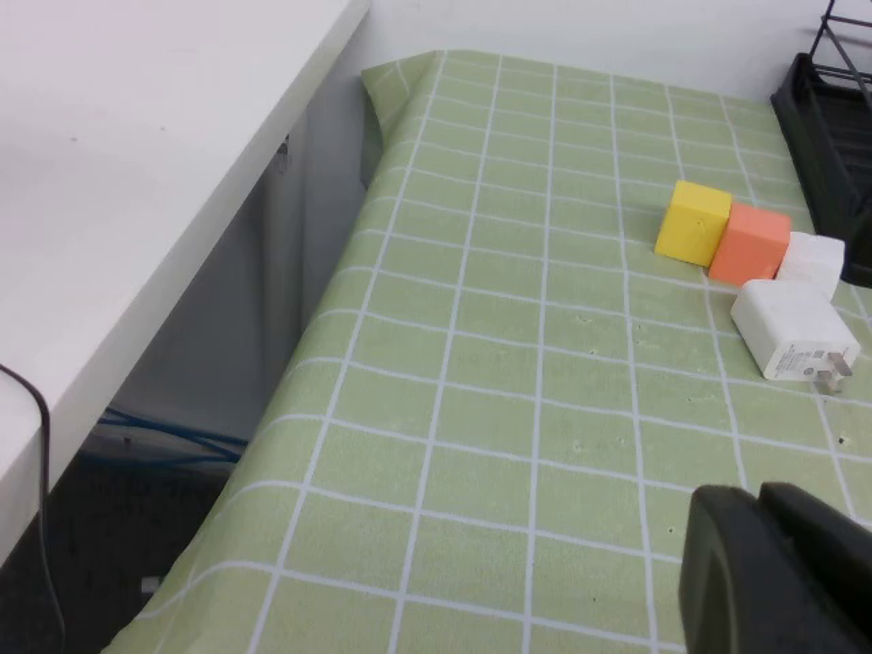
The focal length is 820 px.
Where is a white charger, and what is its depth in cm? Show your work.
Location: (797, 337)
Edge pixels: (755, 280), (833, 390)
Span in the image = sqrt((833 - 755)^2 + (390 - 280)^2) = 135 px
Actual span: about 7.1 cm
Distance from the camera = focal length * actual span / span in the image = 820 * 7.1 / 135 = 43.1 cm
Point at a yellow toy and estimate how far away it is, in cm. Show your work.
Location: (698, 214)
Edge pixels: (682, 260), (706, 187)
Span in the image = sqrt((706 - 682)^2 + (260 - 187)^2) = 77 px
Actual span: about 4.6 cm
Distance from the camera = focal length * actual span / span in the image = 820 * 4.6 / 77 = 49.0 cm
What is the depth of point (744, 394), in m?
0.423
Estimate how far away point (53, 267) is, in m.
0.407
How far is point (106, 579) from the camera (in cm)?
113.4
